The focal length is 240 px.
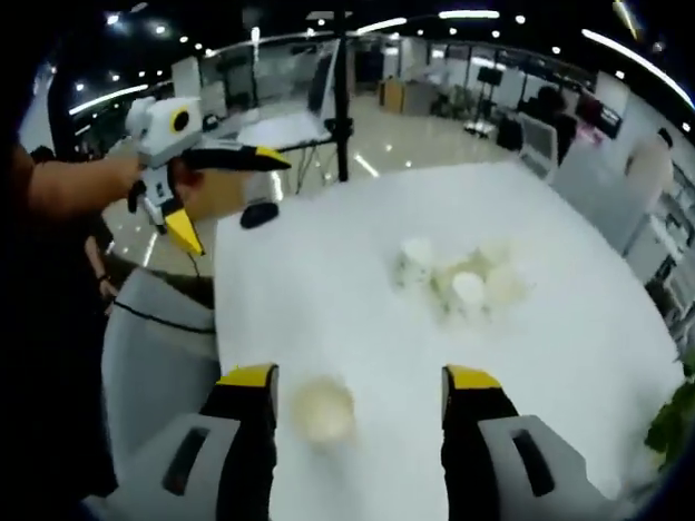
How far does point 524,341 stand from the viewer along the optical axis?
30.2 cm

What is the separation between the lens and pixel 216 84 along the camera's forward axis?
145.13 inches

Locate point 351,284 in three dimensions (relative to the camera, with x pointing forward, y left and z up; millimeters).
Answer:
(402, -7, -41)

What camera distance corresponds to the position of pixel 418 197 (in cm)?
58.7

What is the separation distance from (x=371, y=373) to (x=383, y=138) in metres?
3.701

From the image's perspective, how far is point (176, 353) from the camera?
0.254 metres

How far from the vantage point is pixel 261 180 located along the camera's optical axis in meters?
1.825

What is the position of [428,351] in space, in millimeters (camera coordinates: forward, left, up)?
(313, -117, -132)

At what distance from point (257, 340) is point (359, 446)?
8.46 inches

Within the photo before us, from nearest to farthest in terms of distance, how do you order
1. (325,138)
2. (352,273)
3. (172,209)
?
1. (172,209)
2. (352,273)
3. (325,138)

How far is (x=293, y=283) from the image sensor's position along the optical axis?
1.338 feet

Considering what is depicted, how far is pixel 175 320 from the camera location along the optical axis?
0.278 meters

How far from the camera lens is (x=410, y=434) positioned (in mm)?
232

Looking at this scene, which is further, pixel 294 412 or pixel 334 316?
pixel 334 316

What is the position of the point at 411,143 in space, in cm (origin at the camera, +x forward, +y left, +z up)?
(322.8, -96.9, 181.6)

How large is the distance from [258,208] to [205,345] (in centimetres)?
33.8

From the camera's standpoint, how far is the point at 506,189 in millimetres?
644

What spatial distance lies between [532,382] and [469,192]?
1.793 feet

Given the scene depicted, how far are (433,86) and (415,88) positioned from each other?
447 millimetres

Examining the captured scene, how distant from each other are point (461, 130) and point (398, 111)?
1452 mm

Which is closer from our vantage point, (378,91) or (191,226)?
(191,226)

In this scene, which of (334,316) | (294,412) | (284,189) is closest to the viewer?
(294,412)

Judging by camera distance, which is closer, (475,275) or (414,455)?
(414,455)
